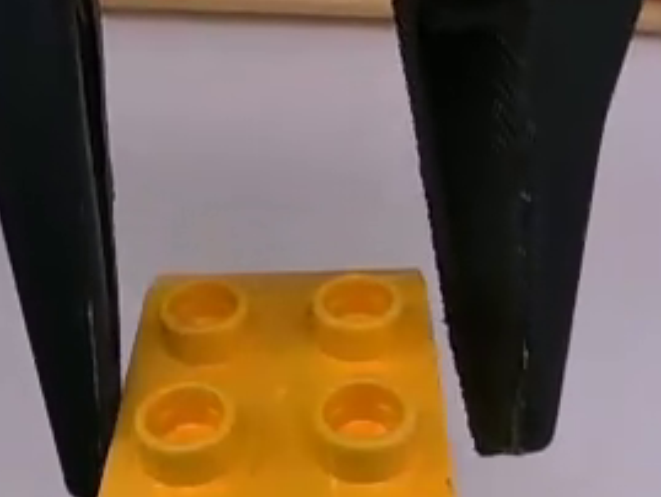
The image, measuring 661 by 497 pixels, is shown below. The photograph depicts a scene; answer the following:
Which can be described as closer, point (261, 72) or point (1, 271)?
point (1, 271)

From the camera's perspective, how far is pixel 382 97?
1.489 feet

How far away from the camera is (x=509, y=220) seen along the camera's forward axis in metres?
0.095

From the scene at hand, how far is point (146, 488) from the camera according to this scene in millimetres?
85

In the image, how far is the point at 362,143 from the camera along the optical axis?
1.424 feet

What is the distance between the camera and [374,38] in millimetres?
480

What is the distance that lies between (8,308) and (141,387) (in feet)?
0.917

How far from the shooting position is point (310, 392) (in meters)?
0.096

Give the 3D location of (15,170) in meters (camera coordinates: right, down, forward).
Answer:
(-0.027, -0.007, 0.081)

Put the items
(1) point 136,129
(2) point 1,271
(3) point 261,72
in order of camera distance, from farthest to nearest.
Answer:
(3) point 261,72
(1) point 136,129
(2) point 1,271

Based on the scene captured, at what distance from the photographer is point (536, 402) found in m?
0.097

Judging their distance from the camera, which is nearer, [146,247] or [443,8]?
[443,8]

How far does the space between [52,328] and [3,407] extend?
26.7 centimetres

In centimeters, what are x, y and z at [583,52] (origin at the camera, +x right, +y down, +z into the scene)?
(2.3, -1.8, 9.0)

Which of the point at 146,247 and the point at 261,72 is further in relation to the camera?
the point at 261,72

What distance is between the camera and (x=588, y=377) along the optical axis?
1.218 feet

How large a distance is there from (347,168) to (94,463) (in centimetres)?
34.0

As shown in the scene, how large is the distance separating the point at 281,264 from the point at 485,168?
0.280m

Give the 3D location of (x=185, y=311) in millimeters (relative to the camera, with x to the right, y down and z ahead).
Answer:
(-16, 7, 107)

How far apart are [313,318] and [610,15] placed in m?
0.042

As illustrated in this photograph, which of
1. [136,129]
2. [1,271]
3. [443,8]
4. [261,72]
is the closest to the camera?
[443,8]

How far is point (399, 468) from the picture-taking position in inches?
3.39

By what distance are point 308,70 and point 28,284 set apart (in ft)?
1.271
